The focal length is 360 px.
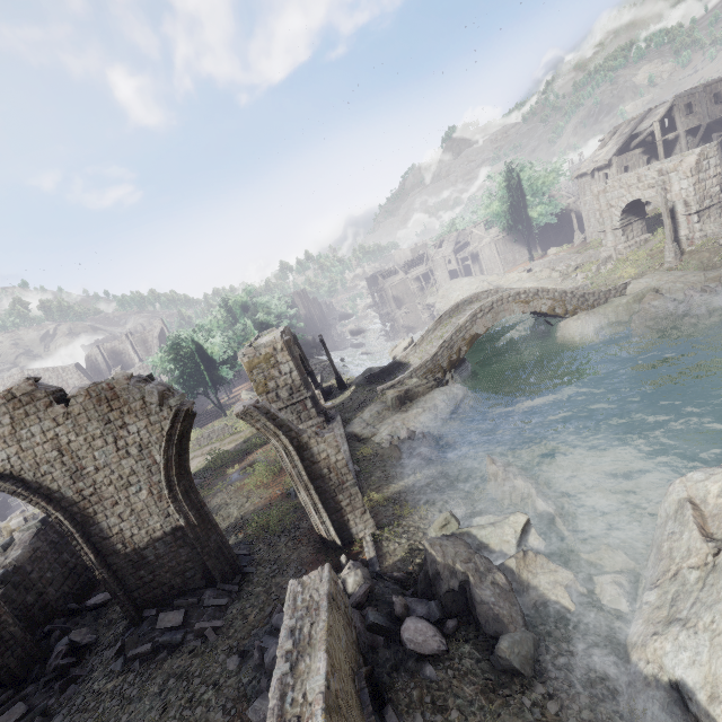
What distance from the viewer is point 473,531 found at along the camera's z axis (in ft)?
34.9

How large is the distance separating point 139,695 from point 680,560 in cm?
1227

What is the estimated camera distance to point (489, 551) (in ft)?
33.4

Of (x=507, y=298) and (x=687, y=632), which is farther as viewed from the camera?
(x=507, y=298)

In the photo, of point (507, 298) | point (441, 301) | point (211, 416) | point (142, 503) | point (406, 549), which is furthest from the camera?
point (441, 301)

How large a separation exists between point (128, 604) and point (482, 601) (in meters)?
9.58

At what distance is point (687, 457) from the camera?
1259 cm

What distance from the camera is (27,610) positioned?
11711 millimetres

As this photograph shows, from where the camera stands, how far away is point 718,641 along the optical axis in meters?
5.73

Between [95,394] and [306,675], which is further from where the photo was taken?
[95,394]

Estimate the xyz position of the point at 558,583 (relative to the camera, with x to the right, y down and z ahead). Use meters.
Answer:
(4.67, 5.25, 8.51)

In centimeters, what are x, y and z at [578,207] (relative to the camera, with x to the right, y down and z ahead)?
(3297, -2338, 5481)

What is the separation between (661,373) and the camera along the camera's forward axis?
1752 cm

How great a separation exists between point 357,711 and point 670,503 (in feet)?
27.7

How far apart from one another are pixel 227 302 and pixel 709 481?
4909cm

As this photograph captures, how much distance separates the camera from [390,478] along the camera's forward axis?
15.2 metres

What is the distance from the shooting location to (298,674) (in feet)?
18.0

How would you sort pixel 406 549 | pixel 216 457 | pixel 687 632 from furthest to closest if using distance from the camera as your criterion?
pixel 216 457
pixel 406 549
pixel 687 632

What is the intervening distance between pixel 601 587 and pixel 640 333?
18.3 meters

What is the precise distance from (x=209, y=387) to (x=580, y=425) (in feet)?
95.4

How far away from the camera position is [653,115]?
33.8 meters

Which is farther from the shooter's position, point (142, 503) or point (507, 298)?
point (507, 298)

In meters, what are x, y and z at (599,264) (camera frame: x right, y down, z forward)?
(20.60, -8.33, 31.17)
